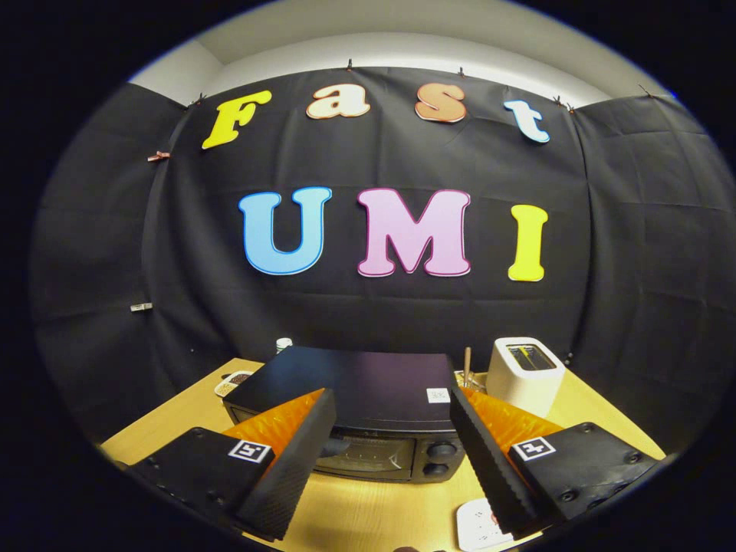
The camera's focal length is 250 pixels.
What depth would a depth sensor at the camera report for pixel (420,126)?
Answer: 737 mm
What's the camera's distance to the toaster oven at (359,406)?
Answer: 268 mm
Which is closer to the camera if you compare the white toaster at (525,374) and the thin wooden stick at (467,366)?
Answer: the white toaster
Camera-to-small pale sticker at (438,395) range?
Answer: 286 mm
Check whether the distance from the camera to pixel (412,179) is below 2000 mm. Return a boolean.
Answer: true
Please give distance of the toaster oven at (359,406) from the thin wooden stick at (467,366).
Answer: 380 mm
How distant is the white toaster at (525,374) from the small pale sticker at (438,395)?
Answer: 221 mm
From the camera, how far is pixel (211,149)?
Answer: 769 mm
